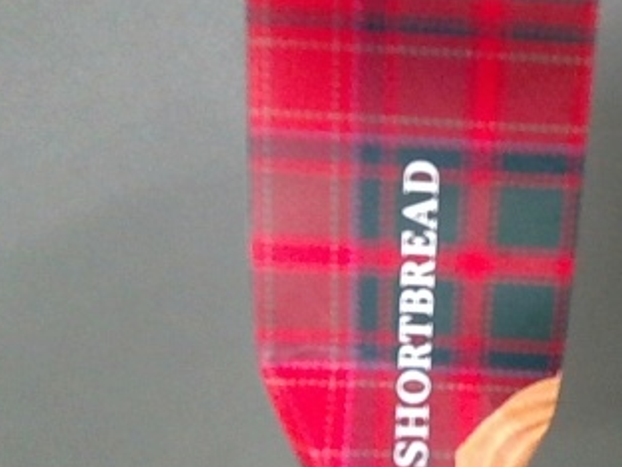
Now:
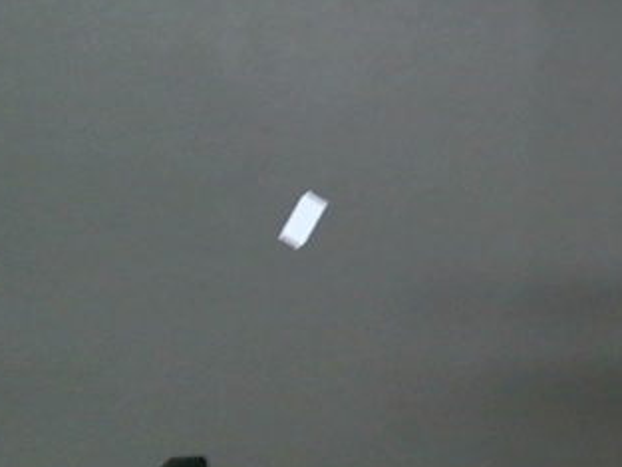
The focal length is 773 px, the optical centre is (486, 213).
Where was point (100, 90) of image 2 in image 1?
[82, 205]
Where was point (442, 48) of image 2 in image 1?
out of view
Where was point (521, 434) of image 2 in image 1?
out of view
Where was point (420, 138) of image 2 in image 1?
hidden
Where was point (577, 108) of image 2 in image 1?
out of view
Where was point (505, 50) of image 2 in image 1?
out of view
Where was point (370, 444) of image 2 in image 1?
out of view
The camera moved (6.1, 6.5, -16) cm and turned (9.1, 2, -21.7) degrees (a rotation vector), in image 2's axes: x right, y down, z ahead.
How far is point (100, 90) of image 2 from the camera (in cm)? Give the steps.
Match in image 1: (82, 205)
Lens distortion: small
Corrected for the turn = (82, 205) rotated by (-9.1, -2, 21.7) degrees = (59, 170)
Shift in y = 170 - 90 = 80 px
Pixels from centre = 170 - 213 = -43 px
Depth = (focal length · move down - pixels from centre · move ahead) / shift = (773 · 6.5 - (-43) · (-16)) / 80 = (5024.5 - 688) / 80 = 4336.5 / 80 = 54.2 cm
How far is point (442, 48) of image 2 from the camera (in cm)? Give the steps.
Match in image 1: out of view, so can't triangulate
Depth by eye ≈ 54.4 cm
